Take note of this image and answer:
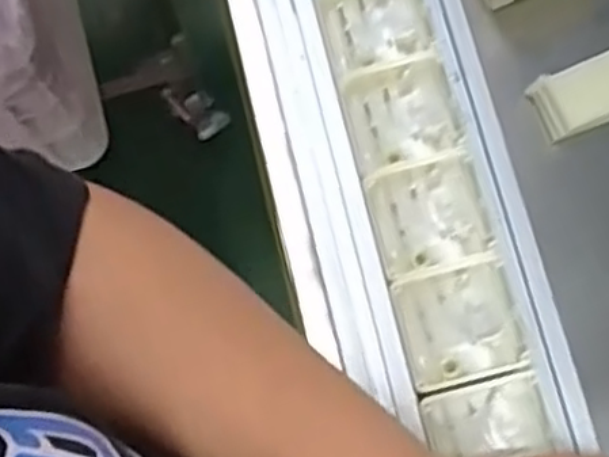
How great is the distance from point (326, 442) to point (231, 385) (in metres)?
0.041

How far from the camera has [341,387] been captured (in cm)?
34.5

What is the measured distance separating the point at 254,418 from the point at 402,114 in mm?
169

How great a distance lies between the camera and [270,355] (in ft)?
1.134

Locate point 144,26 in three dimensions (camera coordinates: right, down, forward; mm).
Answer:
(-260, -331, 1481)

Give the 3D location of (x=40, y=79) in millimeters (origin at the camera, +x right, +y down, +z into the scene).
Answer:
(-289, -165, 1008)

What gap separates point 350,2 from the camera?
0.437 meters

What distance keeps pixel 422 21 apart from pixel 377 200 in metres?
0.088

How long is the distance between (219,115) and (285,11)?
93.7cm

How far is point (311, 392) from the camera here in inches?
13.48

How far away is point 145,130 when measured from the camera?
1.399m

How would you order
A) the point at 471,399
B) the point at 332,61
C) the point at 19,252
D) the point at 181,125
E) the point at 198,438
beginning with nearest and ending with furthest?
the point at 19,252 → the point at 198,438 → the point at 471,399 → the point at 332,61 → the point at 181,125

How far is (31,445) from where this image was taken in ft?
0.835

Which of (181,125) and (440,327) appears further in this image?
(181,125)

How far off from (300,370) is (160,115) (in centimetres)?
108.5

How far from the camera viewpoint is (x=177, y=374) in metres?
0.337

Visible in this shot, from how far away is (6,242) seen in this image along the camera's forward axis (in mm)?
297

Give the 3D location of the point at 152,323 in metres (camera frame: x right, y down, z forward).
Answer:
(-0.056, 0.035, 0.339)

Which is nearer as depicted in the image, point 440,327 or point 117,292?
point 117,292

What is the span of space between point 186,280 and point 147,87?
3.406ft

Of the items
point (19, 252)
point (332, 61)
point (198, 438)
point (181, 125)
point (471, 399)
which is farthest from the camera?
point (181, 125)

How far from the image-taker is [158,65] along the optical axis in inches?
52.18

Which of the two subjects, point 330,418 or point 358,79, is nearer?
point 330,418
